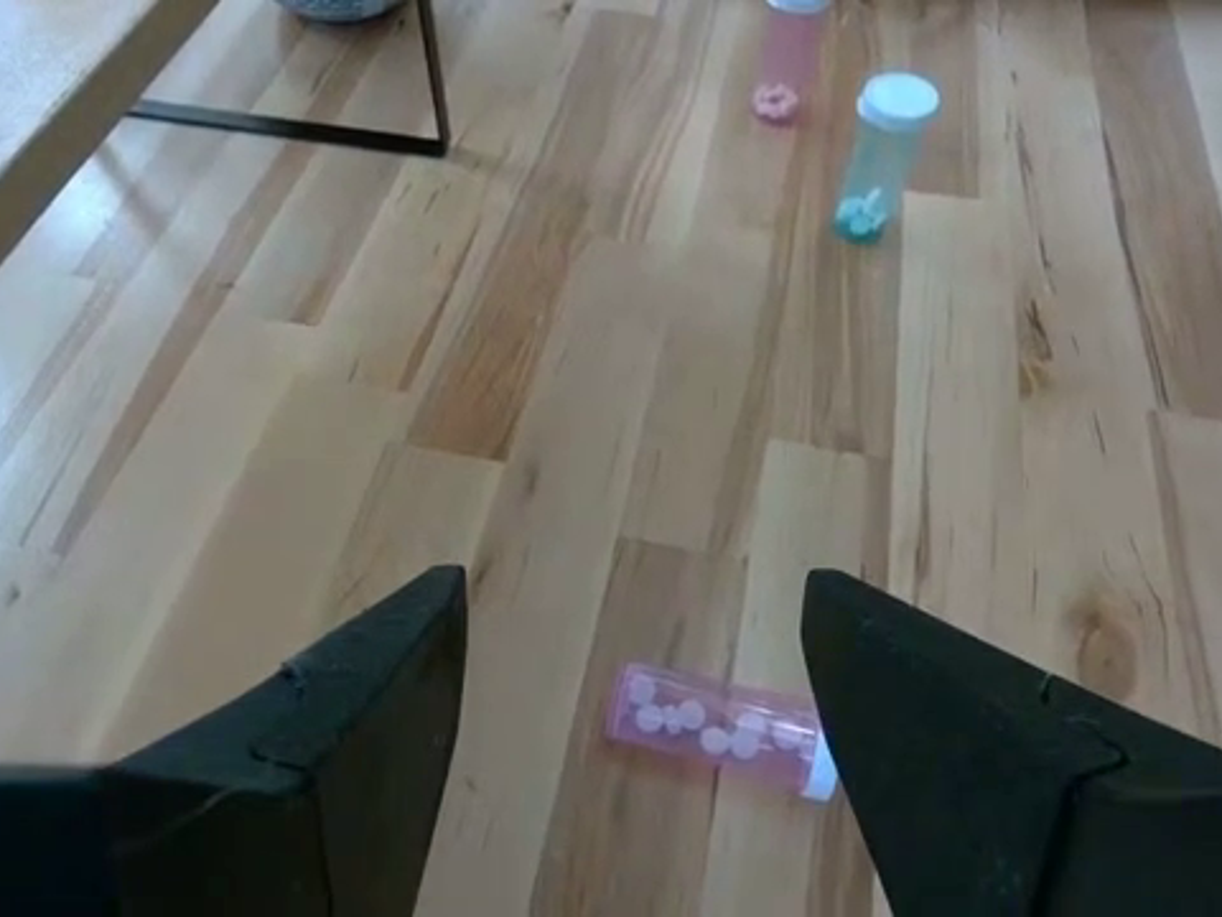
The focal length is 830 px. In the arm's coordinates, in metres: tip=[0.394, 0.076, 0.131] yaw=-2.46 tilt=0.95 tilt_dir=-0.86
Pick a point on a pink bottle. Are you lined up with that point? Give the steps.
Pink bottle: at (719, 724)
Where the gripper would land if it went straight down: (632, 826)
Gap right in the image: about 0.026 m
Gap up in the image: about 0.027 m
Image right, in the arm's axes = (cos(yaw), sin(yaw)) = (cos(-2.46), sin(-2.46)) = (-0.777, -0.630)
Image up, in the arm's axes = (-sin(yaw), cos(yaw)) = (0.630, -0.777)
Move = gap right * image right + gap up * image up = 0.026 * (-0.777, -0.630) + 0.027 * (0.630, -0.777) = (-0.003, -0.037) m
Goal = tip + move = (0.394, 0.076) + (-0.003, -0.037) = (0.391, 0.039) m
Length of the move = sqrt((-0.003)^2 + (-0.037)^2) = 0.037 m
Lined up (within 0.02 m)? 0.037 >= 0.02, so no
